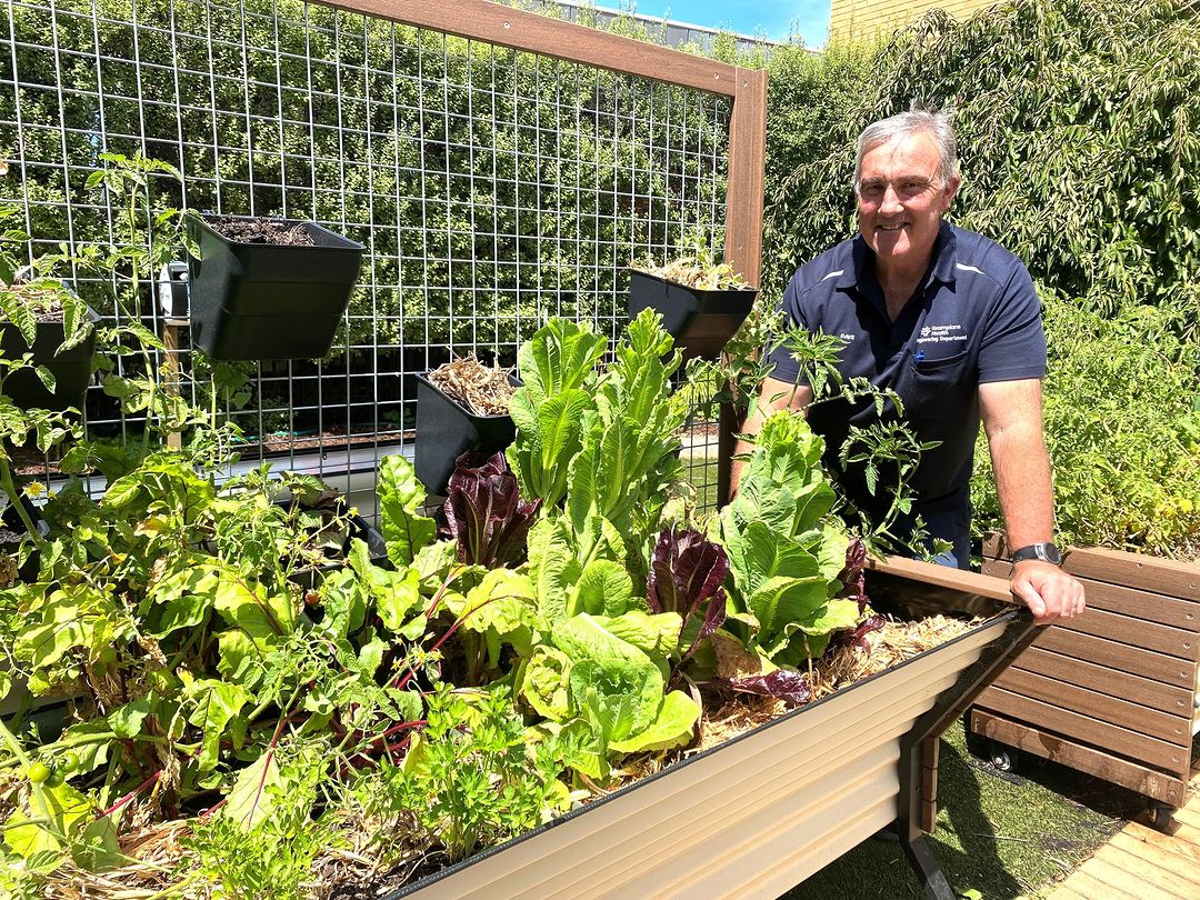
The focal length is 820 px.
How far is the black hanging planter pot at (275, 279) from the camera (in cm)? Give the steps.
Endpoints: (188, 278), (358, 278)
Real size ≈ 27.5 cm
Size in the image = 358 - 188 = 170 px
Depth = focal length · real size / size in the image = 820 · 27.5 / 170 = 132.6 cm
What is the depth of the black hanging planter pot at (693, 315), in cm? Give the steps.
Endpoints: (629, 292), (750, 312)
Real size ≈ 29.0 cm
Size in the image = √((750 - 629)² + (312 - 292)²) = 123 px
Depth = focal length · real size / size in the image = 820 · 29.0 / 123 = 193.3 cm
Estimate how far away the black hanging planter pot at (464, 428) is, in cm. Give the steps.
Endpoints: (428, 379), (428, 492)
Real size ≈ 21.9 cm
Size in the image = 492 - 379 = 113 px
Depth = focal length · real size / size in the image = 820 · 21.9 / 113 = 158.9 cm
